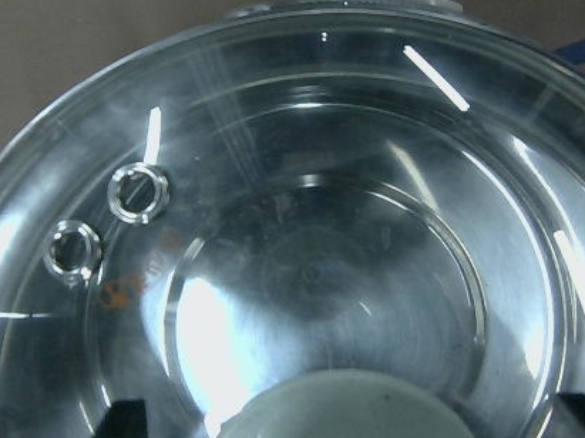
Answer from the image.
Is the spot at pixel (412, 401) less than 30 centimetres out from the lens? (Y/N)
Y

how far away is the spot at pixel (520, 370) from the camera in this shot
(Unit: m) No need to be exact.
Depth: 0.26 metres.

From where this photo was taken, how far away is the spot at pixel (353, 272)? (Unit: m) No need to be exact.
It's 0.26 metres away.

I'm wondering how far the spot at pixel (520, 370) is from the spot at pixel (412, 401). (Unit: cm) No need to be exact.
That's roughly 13 centimetres.

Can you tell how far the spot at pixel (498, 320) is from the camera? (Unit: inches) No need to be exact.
I'd estimate 10 inches.

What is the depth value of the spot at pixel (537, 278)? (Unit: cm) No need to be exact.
It's roughly 24 centimetres from the lens.

